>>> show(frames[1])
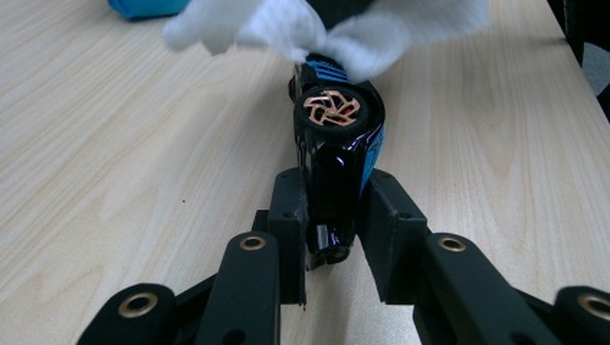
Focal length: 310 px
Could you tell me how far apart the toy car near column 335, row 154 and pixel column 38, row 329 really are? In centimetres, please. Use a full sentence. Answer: As the crow flies, the toy car near column 335, row 154 to pixel column 38, row 329 is 12.6 centimeters.
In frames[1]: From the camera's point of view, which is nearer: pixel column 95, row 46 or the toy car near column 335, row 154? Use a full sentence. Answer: Looking at pixel column 95, row 46 and the toy car near column 335, row 154, what sits nearer the lens is the toy car near column 335, row 154.
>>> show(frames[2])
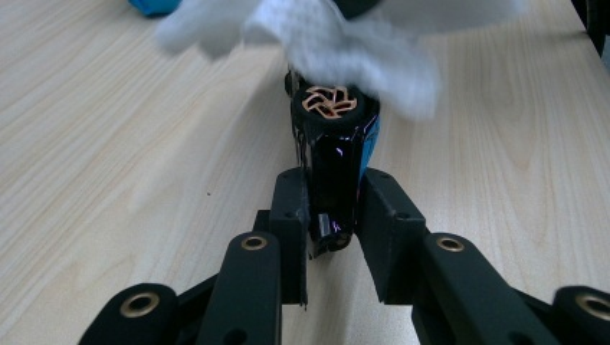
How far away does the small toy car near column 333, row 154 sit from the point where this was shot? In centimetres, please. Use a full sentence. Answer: The z-distance from the camera to the small toy car near column 333, row 154 is 7.7 centimeters.
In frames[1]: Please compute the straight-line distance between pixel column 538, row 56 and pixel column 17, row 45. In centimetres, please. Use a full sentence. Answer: The distance separating pixel column 538, row 56 and pixel column 17, row 45 is roughly 38.7 centimeters.
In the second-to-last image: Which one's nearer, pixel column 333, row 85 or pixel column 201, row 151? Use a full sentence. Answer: Pixel column 333, row 85 and pixel column 201, row 151 differ in depth, and the closer of them is pixel column 333, row 85.
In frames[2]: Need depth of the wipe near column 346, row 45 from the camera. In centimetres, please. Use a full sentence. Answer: The wipe near column 346, row 45 is at a depth of 9.5 centimeters.
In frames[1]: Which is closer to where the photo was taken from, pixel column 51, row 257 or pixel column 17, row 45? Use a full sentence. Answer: Between pixel column 51, row 257 and pixel column 17, row 45, the one more in the foreground is pixel column 51, row 257.
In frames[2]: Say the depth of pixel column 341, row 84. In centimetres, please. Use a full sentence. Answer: Looking through the camera, pixel column 341, row 84 is about 8.0 centimeters away.
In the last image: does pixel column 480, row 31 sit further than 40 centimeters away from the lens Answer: No
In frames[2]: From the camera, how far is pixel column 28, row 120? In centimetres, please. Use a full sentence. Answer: The distance from the camera to pixel column 28, row 120 comes out to 18.4 centimeters.
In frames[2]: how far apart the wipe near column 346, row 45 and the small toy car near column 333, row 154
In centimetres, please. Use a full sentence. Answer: A string stretched from the wipe near column 346, row 45 to the small toy car near column 333, row 154 would measure 3.9 centimeters.
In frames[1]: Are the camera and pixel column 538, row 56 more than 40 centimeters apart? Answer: No
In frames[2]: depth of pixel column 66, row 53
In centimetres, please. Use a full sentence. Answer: By my estimate, pixel column 66, row 53 is 22.7 centimeters from the camera.
